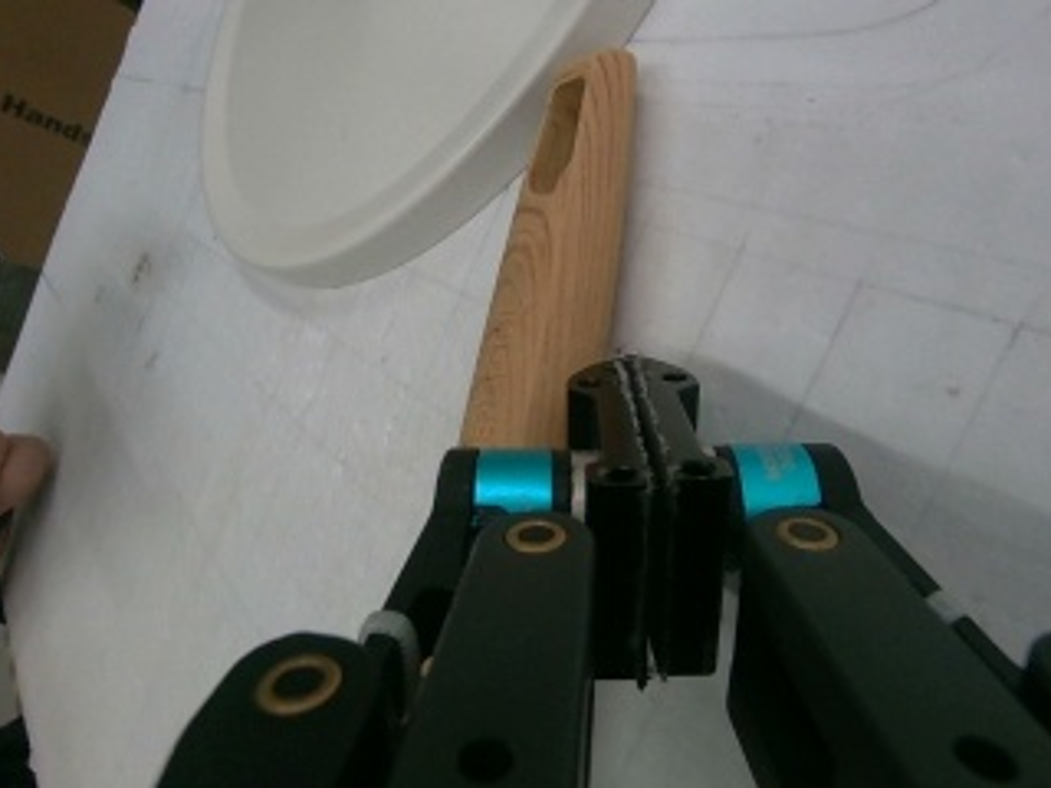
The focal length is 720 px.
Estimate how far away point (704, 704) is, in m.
0.094
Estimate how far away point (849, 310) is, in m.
0.093
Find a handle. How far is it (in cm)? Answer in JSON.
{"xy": [550, 320], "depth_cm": 10.3}
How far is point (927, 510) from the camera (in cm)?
8.2
